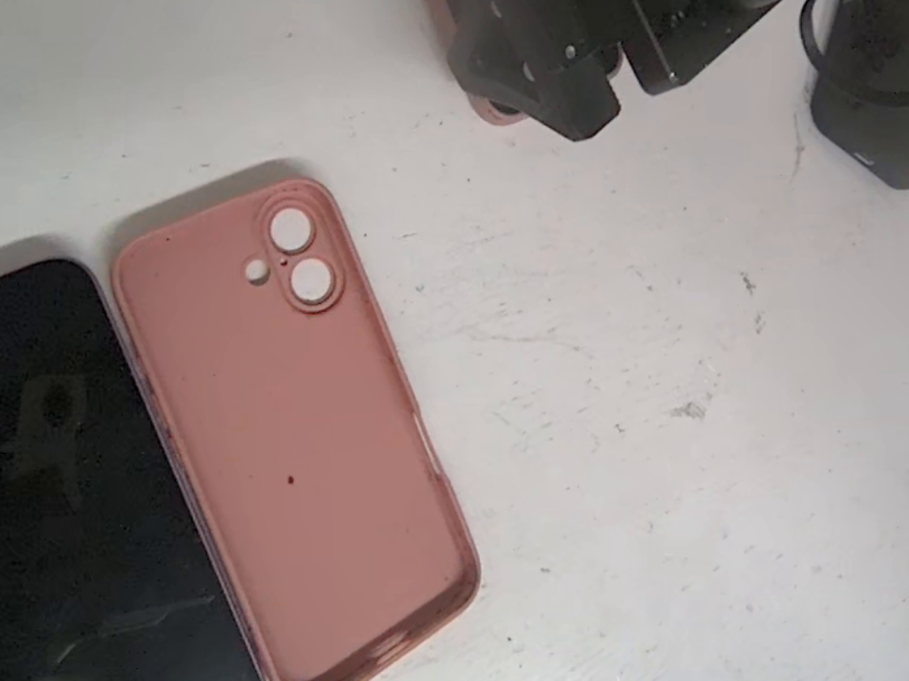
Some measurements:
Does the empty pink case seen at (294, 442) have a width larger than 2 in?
Yes.
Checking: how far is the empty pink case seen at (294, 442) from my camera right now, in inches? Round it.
About 11 in.
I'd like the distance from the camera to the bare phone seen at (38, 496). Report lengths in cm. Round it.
About 25 cm.
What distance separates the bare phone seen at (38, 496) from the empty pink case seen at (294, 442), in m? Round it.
About 0.07 m.
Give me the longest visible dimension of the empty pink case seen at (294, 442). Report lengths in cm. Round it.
About 15 cm.
